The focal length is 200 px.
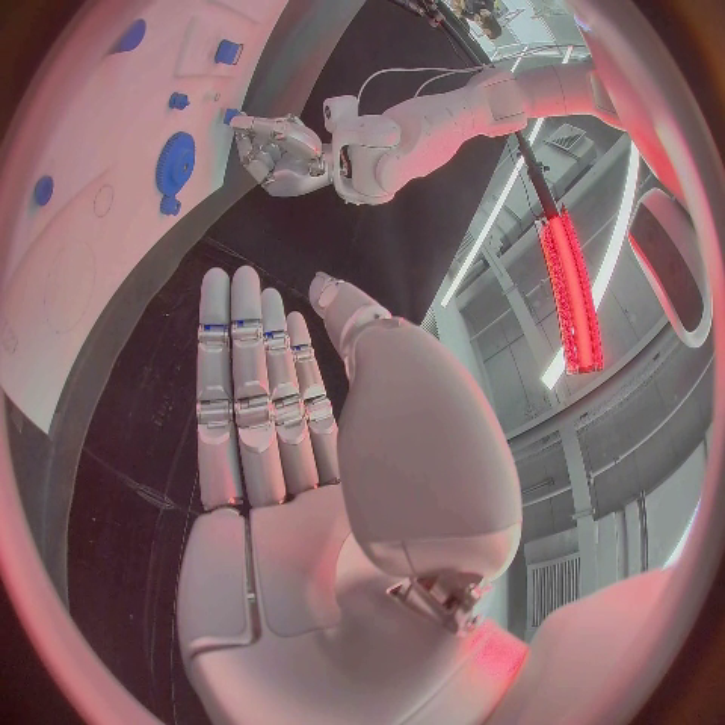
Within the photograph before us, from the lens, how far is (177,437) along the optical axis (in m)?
0.514

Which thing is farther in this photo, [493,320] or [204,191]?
[493,320]

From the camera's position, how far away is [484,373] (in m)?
2.564

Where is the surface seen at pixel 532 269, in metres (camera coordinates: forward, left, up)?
(2.056, -2.436, 1.018)

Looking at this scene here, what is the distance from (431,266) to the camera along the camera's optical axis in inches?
40.20

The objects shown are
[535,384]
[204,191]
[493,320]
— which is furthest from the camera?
[493,320]

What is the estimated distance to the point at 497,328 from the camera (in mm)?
2447

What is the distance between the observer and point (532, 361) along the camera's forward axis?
6.323ft

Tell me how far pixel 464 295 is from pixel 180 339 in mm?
3403

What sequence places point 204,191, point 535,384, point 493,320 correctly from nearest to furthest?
point 204,191
point 535,384
point 493,320

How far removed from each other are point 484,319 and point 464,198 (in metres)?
2.244

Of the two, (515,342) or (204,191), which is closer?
(204,191)

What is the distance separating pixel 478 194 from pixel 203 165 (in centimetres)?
122.4

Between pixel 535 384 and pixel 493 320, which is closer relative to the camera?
pixel 535 384

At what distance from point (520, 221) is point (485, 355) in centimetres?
179.2

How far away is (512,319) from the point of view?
222.5 cm

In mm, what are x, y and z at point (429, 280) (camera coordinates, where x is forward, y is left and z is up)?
(1066, -421, 369)

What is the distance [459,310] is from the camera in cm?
297.4

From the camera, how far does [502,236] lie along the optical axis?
90.21 inches

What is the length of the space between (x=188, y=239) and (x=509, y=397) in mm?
3022

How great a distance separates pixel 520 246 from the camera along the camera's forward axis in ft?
7.030

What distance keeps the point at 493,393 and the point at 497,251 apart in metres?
1.583

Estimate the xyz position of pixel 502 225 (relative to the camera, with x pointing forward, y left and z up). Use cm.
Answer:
(231.2, -219.9, 163.1)
